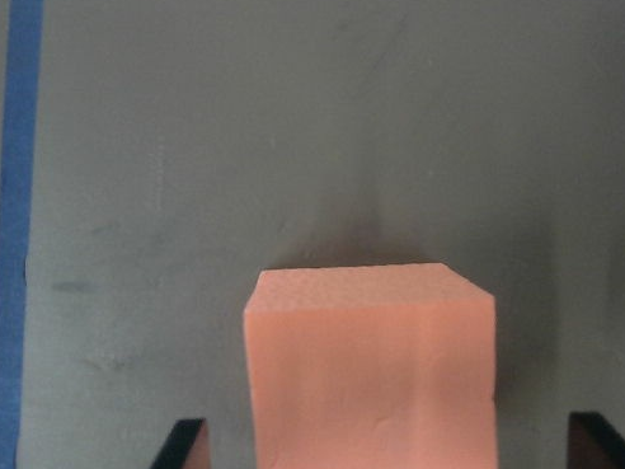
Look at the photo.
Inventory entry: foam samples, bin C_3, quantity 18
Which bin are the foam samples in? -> C_3
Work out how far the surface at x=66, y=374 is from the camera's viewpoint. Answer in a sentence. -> The surface at x=66, y=374 has a depth from the camera of 196 mm.
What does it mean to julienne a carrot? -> Cut it into thin matchsticks
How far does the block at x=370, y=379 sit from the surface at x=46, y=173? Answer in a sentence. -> The estimated distance from the block at x=370, y=379 to the surface at x=46, y=173 is 122 mm.
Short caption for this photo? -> Orange block on a grey surface
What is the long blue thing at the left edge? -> A strip of blue tape
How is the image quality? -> The image is somewhat soft and grainy, with dim lighting.
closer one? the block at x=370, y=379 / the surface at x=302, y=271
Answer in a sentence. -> Of the block at x=370, y=379 and the surface at x=302, y=271, the one in front from the camera's view is the block at x=370, y=379.
